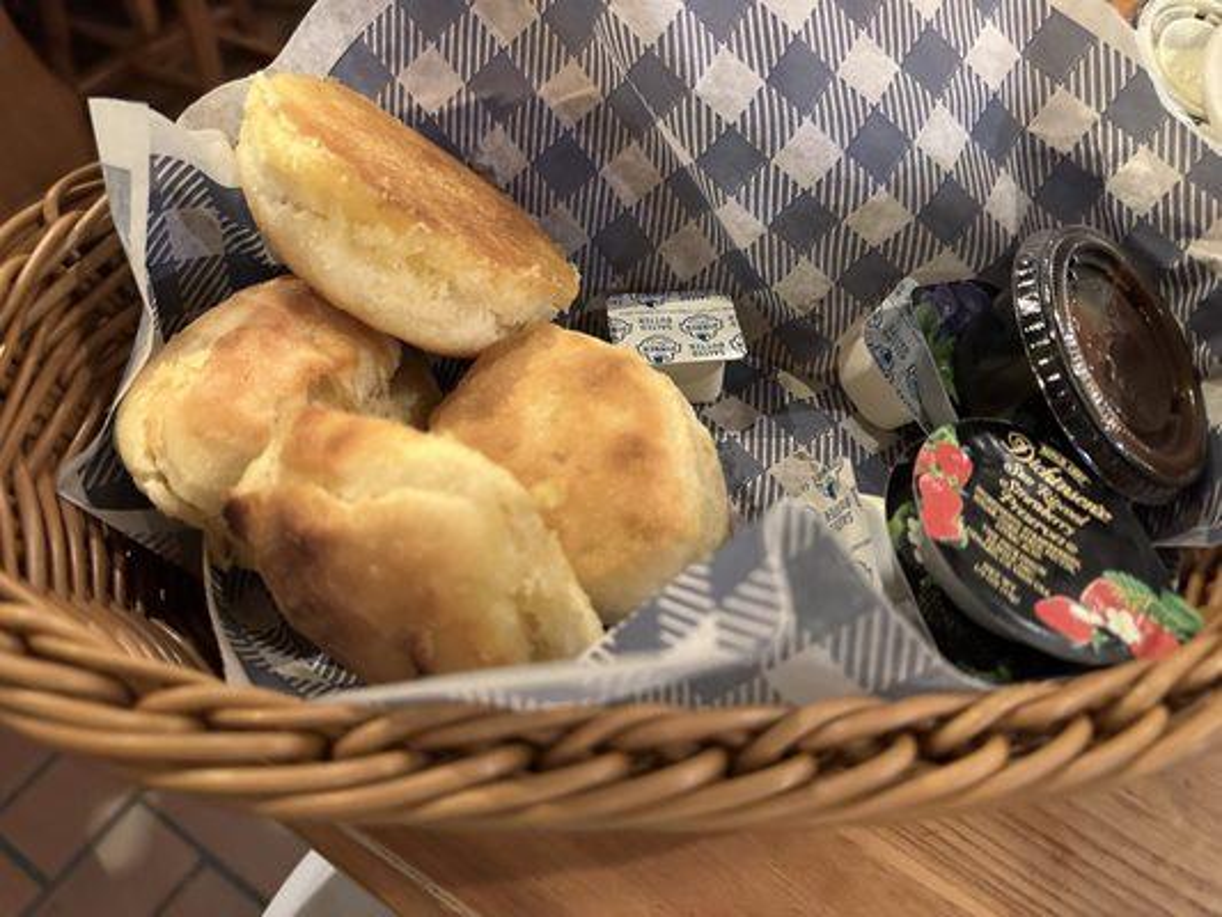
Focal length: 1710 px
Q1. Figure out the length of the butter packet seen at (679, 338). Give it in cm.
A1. Around 3.5 cm long.

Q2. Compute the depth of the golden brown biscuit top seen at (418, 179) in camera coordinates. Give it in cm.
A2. The camera is 37.3 cm from the golden brown biscuit top seen at (418, 179).

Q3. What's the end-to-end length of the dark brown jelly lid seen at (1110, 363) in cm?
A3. 6.7 cm or so.

